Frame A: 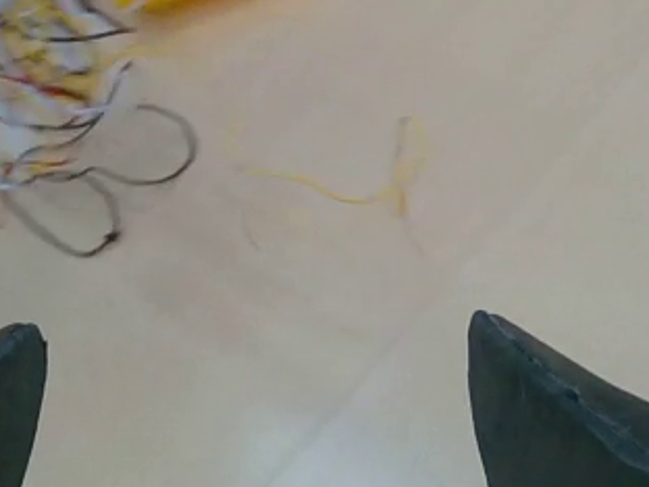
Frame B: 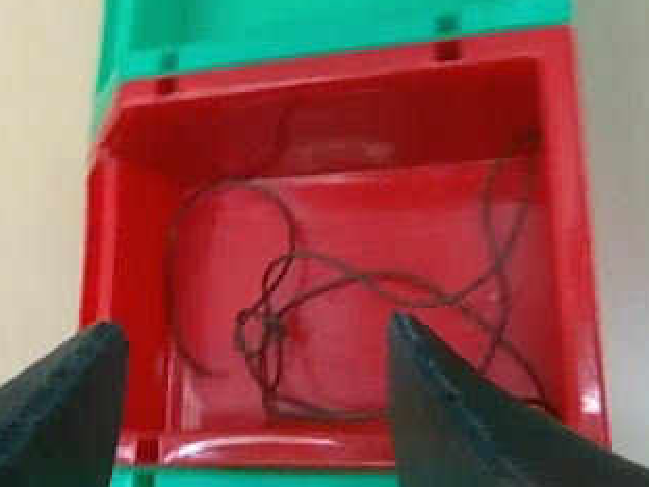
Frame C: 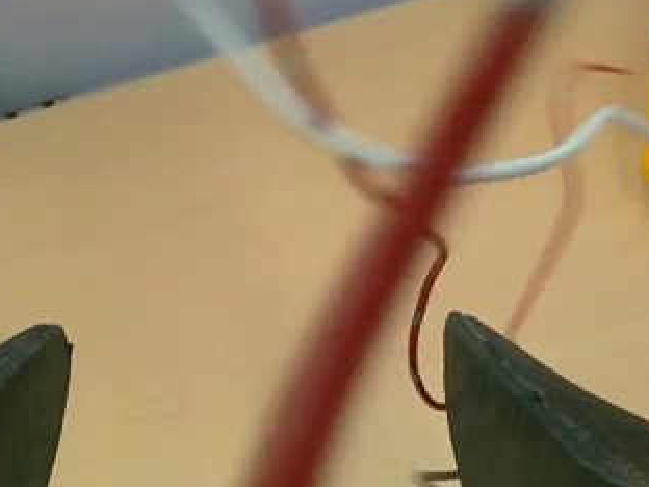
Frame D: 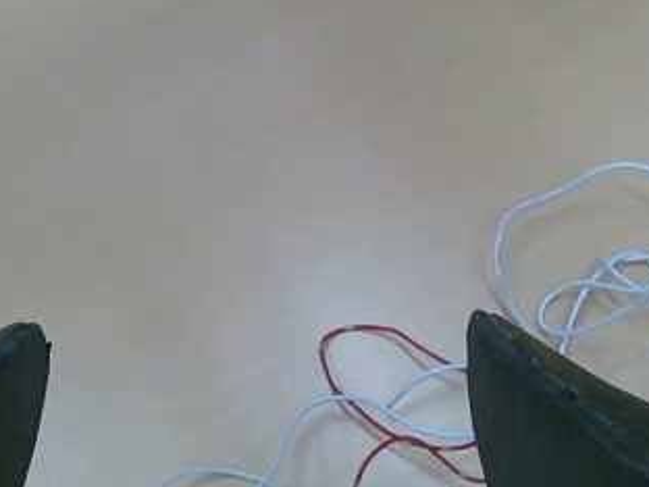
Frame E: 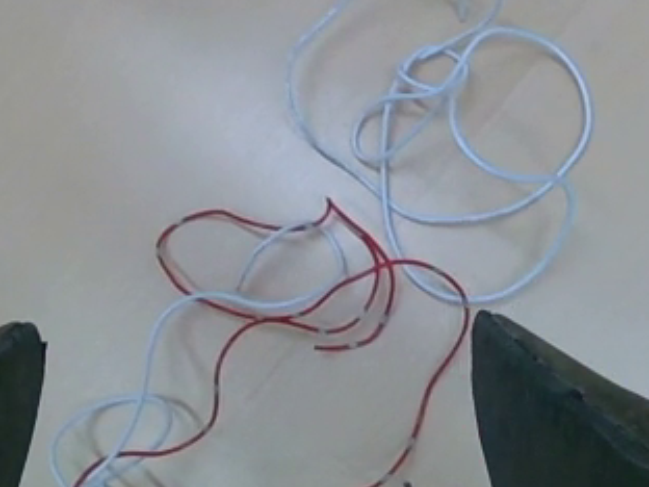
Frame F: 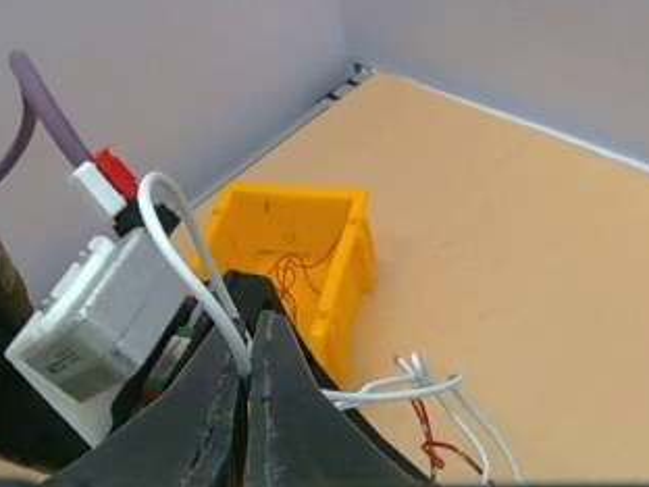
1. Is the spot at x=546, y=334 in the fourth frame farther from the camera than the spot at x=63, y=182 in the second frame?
No.
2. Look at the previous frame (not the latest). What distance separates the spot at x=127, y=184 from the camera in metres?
0.29
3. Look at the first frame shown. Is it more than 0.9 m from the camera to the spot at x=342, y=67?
No.
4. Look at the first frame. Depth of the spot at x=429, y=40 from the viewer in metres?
0.44
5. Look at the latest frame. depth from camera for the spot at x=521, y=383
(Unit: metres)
0.57
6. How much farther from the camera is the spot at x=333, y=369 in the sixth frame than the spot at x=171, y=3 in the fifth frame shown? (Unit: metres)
0.27
